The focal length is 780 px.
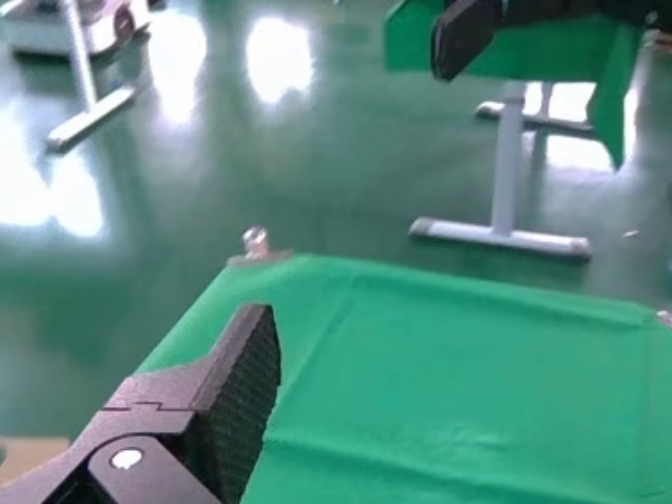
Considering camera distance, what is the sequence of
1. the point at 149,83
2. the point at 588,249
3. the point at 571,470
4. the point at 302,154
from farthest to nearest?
the point at 149,83 > the point at 302,154 > the point at 588,249 > the point at 571,470

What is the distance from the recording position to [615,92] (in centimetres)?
175.4

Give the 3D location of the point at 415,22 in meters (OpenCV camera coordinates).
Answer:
(0.190, -0.532, 1.828)

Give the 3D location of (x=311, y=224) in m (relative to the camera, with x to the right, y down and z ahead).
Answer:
(-0.062, -0.082, 2.410)

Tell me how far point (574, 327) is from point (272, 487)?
0.372 meters

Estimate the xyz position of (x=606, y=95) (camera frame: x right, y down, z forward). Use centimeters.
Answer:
(63.5, -37.0, 176.5)

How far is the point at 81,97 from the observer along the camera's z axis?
3.240 metres

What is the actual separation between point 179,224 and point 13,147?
80.2 cm

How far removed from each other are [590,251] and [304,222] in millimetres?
862

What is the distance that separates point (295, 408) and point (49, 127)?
2518mm

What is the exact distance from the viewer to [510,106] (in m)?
2.031

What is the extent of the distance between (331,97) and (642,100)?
1307 mm

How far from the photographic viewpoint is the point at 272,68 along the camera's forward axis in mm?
3501

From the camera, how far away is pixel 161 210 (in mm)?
2502

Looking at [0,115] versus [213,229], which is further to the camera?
[0,115]

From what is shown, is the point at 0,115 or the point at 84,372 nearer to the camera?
the point at 84,372

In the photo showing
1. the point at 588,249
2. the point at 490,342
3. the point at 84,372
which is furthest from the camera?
the point at 588,249

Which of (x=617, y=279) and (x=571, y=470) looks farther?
(x=617, y=279)

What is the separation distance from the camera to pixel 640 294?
6.651ft

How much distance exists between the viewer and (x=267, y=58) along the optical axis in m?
3.613

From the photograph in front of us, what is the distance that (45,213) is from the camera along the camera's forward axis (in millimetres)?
2504

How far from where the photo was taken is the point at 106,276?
221.8 cm

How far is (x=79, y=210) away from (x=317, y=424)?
1.955 m
